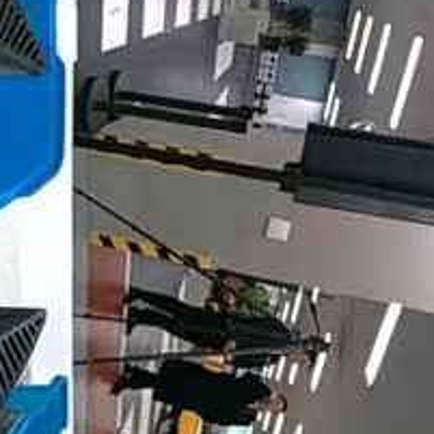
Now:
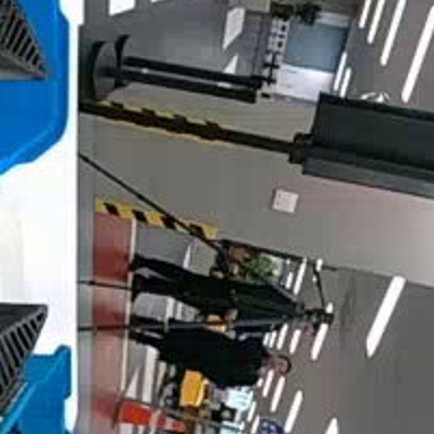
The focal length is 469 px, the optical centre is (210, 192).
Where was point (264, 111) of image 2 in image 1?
[255, 141]
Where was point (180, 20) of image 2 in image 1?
[171, 54]
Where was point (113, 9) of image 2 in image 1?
[105, 46]
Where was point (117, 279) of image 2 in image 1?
[112, 312]
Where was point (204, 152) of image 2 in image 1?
[196, 182]
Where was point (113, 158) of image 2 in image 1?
[108, 192]
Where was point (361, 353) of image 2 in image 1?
[361, 382]
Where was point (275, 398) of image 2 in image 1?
[275, 433]
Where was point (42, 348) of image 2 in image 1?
[37, 378]
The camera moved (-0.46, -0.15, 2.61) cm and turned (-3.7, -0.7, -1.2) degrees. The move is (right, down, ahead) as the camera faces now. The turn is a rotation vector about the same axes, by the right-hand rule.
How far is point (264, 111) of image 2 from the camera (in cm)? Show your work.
In image 1: (255, 141)
Lens distortion: small
Without the rotation = (255, 141) rotated by (3.7, 0.7, 1.2) degrees = (263, 111)
Shift in x = 263 - 264 = -1 px, too small to triangulate
Depth by eye: about 294.3 cm
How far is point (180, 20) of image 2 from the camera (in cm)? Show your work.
In image 1: (171, 54)
Lens distortion: small
Without the rotation = (171, 54) rotated by (3.7, 0.7, 1.2) degrees = (179, 20)
Shift in x = 179 - 180 = -1 px, too small to triangulate
Depth by eye: about 411.1 cm
